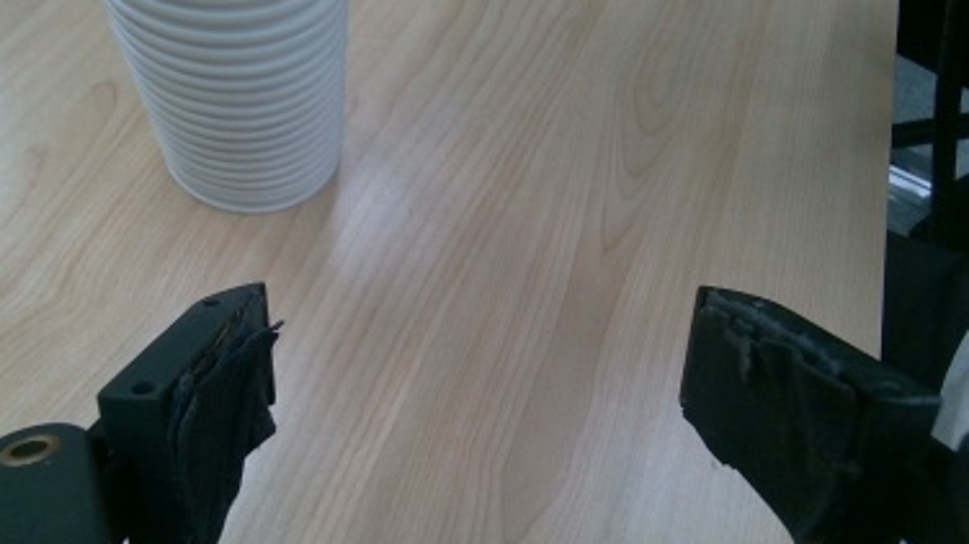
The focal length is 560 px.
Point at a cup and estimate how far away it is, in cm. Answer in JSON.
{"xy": [235, 60], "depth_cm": 15.7}
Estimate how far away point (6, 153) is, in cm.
21.5
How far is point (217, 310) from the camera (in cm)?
9.1
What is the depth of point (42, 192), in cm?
21.1
